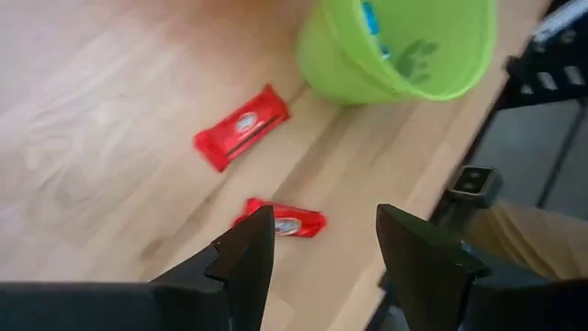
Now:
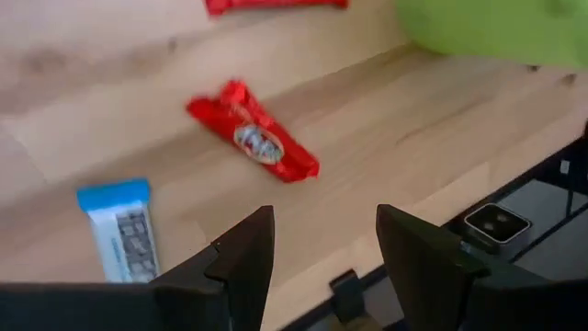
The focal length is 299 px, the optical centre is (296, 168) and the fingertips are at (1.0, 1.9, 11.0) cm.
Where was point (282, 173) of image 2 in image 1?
[305, 233]
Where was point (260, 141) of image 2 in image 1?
[283, 224]
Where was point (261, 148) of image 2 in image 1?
[286, 227]
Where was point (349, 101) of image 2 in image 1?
[323, 165]
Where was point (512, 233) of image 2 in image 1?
[483, 181]
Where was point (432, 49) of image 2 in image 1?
[354, 103]
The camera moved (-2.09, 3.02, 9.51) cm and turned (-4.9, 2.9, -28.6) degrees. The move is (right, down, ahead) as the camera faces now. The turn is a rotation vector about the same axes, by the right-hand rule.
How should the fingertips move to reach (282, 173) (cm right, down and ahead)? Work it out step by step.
In image 1: (305, 233)
Lens distortion: small
Corrected for the turn = (305, 233) rotated by (4.9, -2.9, 28.6) degrees = (265, 201)
Disparity in y = 201 - 173 = 28 px
Pixels from centre = 201 - 168 = 33 px
Depth = (focal length * move down - pixels from centre * move ahead) / disparity = (299 * 3.02 - 33 * 9.51) / 28 = (902.98 - 313.83) / 28 = 589.15 / 28 = 21.0 cm
Right of the camera = (x - centre x) * depth / focal length = (282 - 296) * 21.0 / 299 = -1.0 cm
Down from the camera = (y - centre y) * depth / focal length = (173 - 168) * 21.0 / 299 = 0.4 cm
From the fingertips = (right, down, depth) - fingertips = (-1.0, 0.4, 21.0) - (1.0, 1.9, 11.0) = (-2.0, -1.5, 10.0) cm
Between the fingers? no
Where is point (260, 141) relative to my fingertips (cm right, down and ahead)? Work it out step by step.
In image 1: (283, 224)
Lens distortion: small
Corrected for the turn = (283, 224) rotated by (4.9, -2.9, 28.6) degrees = (250, 183)
Disparity in y = 183 - 141 = 42 px
Pixels from centre = 183 - 168 = 15 px
Depth = (focal length * move down - pixels from centre * move ahead) / disparity = (299 * 3.02 - 15 * 9.51) / 42 = (902.98 - 142.65) / 42 = 760.33 / 42 = 18.1 cm
Right of the camera = (x - centre x) * depth / focal length = (260 - 296) * 18.1 / 299 = -2.2 cm
Down from the camera = (y - centre y) * depth / focal length = (141 - 168) * 18.1 / 299 = -1.6 cm
From the fingertips = (right, down, depth) - fingertips = (-2.2, -1.6, 18.1) - (1.0, 1.9, 11.0) = (-3.2, -3.5, 7.1) cm
Between the fingers? no
